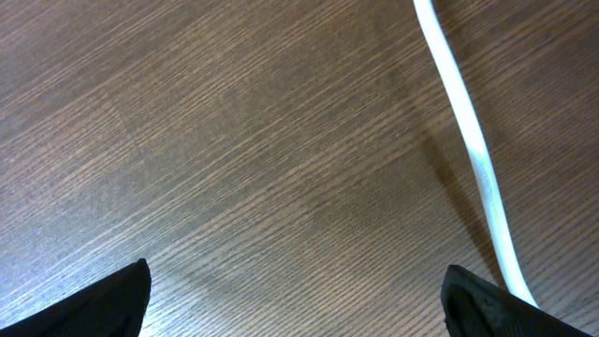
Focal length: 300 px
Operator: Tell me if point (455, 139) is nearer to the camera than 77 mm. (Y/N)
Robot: N
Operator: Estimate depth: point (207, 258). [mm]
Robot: 166 mm, roughly.
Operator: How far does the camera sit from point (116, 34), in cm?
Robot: Point (116, 34) sits about 20.0 cm away.
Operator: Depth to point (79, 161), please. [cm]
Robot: Maybe 18.7 cm.
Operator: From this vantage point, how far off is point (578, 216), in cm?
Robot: Looks like 14.6 cm.
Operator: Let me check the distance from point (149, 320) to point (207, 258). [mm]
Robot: Roughly 45 mm.
